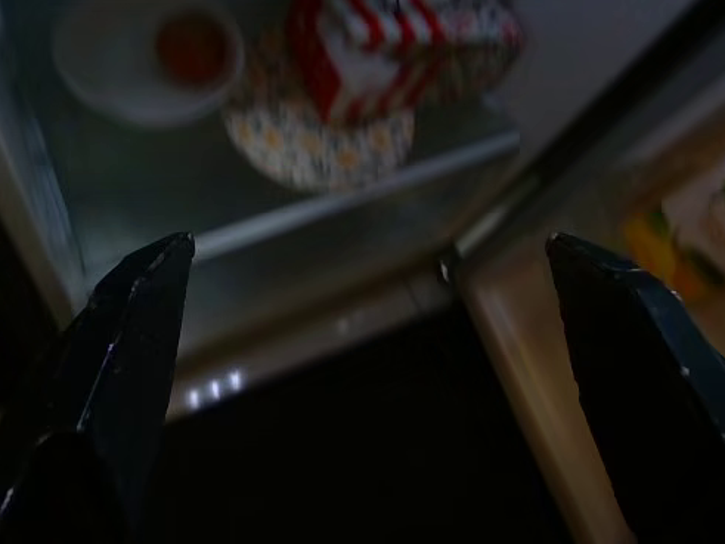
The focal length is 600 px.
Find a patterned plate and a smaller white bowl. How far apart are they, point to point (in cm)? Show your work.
Patterned plate: at (316, 138), depth ≈ 55.0 cm
Smaller white bowl: at (145, 53), depth ≈ 52.0 cm
Offset in the image plane ≈ 16.3 cm
Depth offset = 55.0 - 52.0 = 3.0 cm
Total distance = sqrt(offset in the image plane^2 + depth offset^2) = sqrt(16.3^2 + 3.0^2) = 16.6 cm
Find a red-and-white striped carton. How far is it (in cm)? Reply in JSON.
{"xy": [392, 33], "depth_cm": 48.7}
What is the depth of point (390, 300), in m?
0.816
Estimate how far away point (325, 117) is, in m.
0.547
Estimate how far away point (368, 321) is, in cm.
79.5
